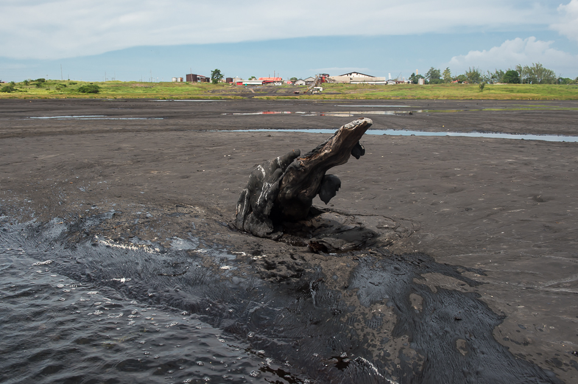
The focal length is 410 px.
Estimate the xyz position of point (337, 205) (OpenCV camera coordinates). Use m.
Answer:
(1.00, 0.29, 8.43)

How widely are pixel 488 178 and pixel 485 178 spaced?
0.19 ft

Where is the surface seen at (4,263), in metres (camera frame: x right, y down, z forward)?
(-4.23, 1.07, 5.86)

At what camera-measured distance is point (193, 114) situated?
32.0 metres

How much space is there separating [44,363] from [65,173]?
28.4ft

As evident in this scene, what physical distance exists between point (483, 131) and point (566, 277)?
1809 cm

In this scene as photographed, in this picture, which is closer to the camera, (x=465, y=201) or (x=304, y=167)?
(x=304, y=167)

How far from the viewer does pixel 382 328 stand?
4342mm

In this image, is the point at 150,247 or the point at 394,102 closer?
the point at 150,247

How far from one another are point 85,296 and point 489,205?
7.23m

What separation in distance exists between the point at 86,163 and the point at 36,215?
470 centimetres

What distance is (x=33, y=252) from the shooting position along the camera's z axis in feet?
20.9

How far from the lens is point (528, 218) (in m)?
7.34

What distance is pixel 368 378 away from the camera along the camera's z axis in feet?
12.1

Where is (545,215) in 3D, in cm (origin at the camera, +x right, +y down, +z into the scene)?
(456, 42, 744)

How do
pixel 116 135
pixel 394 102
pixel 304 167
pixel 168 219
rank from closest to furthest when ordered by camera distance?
pixel 304 167, pixel 168 219, pixel 116 135, pixel 394 102

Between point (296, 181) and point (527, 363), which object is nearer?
point (527, 363)

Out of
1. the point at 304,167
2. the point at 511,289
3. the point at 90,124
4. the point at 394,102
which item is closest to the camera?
the point at 511,289

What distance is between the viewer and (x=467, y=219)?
293 inches

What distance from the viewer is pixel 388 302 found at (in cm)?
477

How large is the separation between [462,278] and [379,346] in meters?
1.84

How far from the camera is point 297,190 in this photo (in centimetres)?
655

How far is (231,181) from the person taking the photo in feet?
34.2
